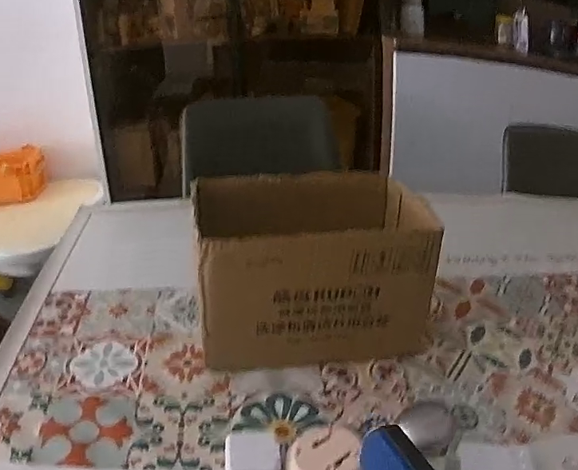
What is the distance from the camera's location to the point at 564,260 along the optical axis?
2.388 feet

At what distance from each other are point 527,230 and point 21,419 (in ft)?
2.722

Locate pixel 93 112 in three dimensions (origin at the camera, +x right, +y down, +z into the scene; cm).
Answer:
(-54.2, -36.5, 130.3)

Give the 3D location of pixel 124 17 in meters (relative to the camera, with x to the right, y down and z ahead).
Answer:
(-0.435, -0.640, 1.261)

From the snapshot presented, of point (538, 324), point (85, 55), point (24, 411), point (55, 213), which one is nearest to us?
point (24, 411)

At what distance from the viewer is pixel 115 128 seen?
4.572 feet

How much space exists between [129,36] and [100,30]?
3.35 inches

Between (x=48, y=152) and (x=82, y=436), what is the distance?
1.548 meters

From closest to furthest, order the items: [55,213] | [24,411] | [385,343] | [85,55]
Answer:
1. [24,411]
2. [385,343]
3. [85,55]
4. [55,213]

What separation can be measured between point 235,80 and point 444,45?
2.004 feet

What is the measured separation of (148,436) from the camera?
400 millimetres

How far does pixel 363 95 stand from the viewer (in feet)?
4.928

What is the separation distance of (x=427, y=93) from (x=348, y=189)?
87.3 cm

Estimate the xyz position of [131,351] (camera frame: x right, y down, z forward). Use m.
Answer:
(-0.170, 0.127, 0.505)

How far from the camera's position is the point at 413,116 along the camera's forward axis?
1319 mm

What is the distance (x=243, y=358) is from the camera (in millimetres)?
472

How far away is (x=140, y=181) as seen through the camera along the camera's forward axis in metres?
1.509

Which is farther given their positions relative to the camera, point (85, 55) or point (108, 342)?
point (85, 55)

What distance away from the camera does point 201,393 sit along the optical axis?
0.455 meters

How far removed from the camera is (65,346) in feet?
1.654

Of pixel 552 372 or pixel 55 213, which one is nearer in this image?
pixel 552 372

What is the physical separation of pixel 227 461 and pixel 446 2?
5.388ft

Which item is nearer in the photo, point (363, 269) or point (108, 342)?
point (363, 269)
